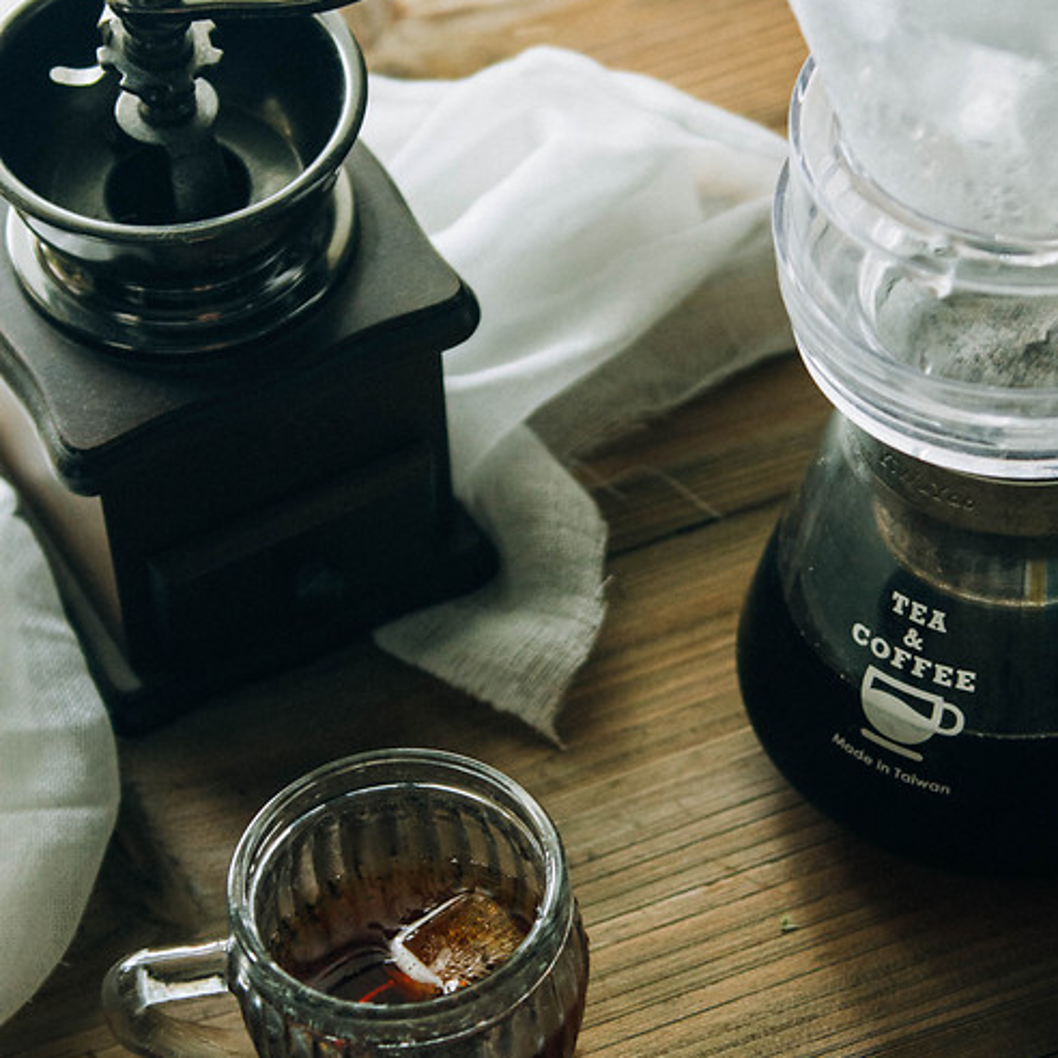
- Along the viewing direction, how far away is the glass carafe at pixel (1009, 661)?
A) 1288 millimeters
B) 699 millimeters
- B) 699 millimeters
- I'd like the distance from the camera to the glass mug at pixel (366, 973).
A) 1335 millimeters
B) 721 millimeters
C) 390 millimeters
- B) 721 millimeters
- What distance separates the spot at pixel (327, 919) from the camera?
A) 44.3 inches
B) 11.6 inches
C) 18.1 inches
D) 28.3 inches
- D) 28.3 inches
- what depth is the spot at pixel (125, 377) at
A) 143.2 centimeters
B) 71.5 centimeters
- B) 71.5 centimeters
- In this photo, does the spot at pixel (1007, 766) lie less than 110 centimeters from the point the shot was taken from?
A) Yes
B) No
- A) Yes
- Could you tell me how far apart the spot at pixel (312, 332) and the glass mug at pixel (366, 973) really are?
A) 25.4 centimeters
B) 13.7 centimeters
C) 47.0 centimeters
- B) 13.7 centimeters
